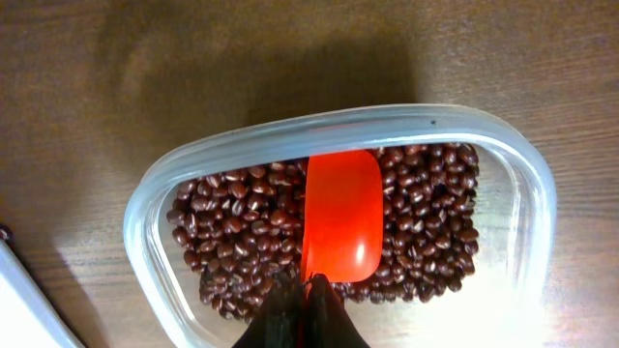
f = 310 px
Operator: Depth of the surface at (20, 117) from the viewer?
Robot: Roughly 0.18 m.
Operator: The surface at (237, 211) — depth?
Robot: Depth: 0.14 m.
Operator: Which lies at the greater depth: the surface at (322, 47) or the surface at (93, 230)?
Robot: The surface at (93, 230) is further away.
